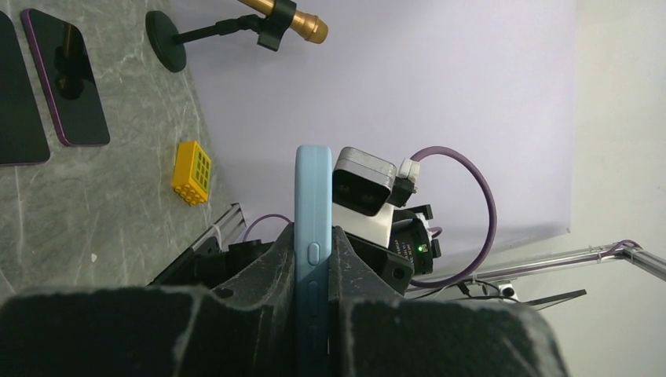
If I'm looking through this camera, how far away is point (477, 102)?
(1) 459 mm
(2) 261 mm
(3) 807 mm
3

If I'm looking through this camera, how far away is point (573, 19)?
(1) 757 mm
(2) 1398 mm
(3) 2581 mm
1

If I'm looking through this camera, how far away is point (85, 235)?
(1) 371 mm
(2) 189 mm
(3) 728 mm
1

